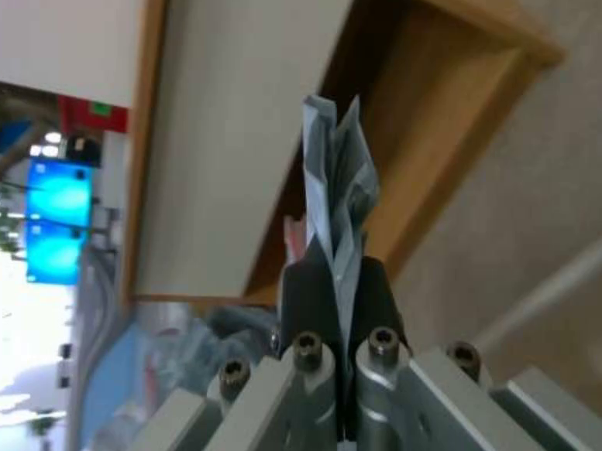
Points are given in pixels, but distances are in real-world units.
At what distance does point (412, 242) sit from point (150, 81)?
467 mm

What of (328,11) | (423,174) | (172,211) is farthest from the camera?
(423,174)

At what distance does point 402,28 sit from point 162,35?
424mm

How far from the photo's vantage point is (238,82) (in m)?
0.367

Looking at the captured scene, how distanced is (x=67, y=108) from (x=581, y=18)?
95.8 cm

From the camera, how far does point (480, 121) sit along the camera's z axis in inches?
19.95

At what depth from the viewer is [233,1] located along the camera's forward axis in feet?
1.045

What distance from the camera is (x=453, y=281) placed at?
1.872 feet

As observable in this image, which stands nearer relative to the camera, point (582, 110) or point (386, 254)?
point (582, 110)

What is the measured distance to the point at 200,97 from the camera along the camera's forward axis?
1.188ft

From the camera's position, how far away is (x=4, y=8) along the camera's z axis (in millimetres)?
583

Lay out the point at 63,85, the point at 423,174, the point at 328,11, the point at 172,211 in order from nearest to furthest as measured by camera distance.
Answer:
the point at 328,11
the point at 172,211
the point at 423,174
the point at 63,85

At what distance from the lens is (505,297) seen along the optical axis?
0.497m

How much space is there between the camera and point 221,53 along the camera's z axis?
344 millimetres

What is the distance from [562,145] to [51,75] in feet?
2.606

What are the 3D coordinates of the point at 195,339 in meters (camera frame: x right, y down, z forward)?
(-0.275, 0.223, 0.991)

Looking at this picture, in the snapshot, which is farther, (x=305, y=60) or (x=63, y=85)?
(x=63, y=85)

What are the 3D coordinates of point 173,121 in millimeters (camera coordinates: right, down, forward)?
(-125, -76, 367)

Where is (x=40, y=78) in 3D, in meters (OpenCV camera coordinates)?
(-0.461, -0.196, 0.659)

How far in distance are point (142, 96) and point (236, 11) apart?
97 mm

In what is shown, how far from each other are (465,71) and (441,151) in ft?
0.273

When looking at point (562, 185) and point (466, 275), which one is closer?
point (562, 185)

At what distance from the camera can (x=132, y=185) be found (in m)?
0.373
